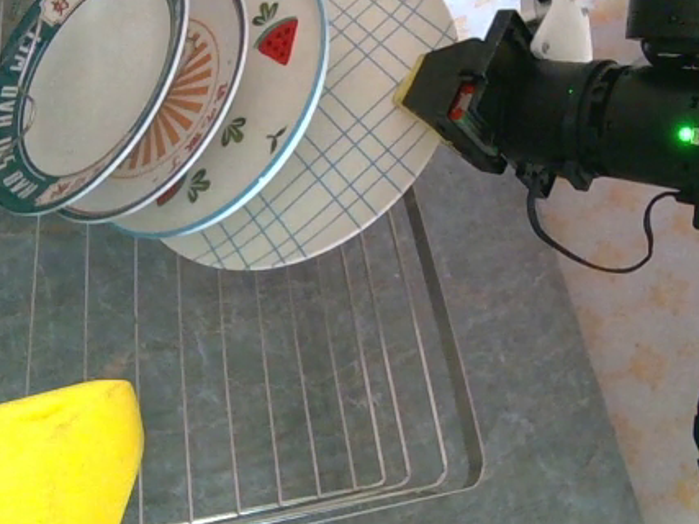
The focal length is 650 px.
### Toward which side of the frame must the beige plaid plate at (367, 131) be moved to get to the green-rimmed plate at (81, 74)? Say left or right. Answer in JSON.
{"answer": "left"}

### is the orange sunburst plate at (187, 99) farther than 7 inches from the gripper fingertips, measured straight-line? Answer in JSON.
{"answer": true}

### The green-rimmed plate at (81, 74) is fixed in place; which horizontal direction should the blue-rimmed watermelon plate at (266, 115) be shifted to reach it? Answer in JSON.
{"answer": "left"}

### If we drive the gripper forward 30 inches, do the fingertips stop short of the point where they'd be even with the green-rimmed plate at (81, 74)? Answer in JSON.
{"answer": false}

